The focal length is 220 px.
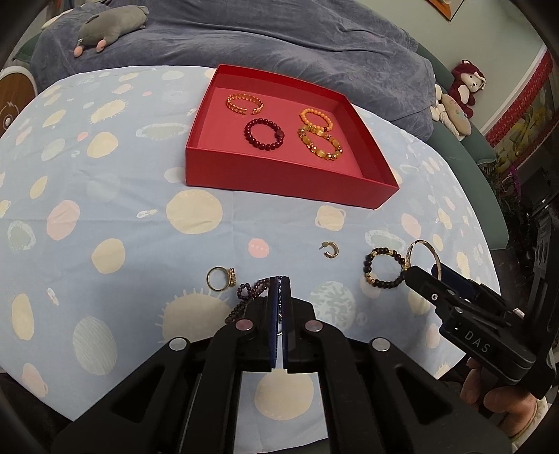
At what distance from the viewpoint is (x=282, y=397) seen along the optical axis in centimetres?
13.2

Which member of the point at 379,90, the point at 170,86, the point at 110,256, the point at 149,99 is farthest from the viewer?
the point at 379,90

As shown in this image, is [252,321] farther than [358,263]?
No

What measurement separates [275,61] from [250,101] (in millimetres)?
570

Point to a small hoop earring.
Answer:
(330, 249)

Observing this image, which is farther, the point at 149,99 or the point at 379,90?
the point at 379,90

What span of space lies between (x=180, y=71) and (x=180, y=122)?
204 mm

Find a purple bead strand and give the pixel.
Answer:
(250,290)

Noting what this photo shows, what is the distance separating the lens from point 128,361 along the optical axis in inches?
4.25

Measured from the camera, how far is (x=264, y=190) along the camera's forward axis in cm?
21.8

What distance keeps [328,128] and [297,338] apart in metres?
0.338

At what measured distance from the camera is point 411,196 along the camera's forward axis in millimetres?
333

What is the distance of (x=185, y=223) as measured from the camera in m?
0.180

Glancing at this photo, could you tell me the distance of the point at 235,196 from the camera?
211mm

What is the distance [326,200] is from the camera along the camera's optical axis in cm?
24.4

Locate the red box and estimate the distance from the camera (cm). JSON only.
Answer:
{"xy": [280, 189], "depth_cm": 21.8}

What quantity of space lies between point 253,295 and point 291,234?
0.238 feet

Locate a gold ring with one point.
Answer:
[231,276]

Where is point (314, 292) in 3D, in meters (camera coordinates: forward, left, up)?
(0.188, -0.031, -0.059)

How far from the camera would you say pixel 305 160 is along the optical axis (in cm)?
27.4

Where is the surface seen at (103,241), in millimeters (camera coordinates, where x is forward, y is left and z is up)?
(143, 157, -13)
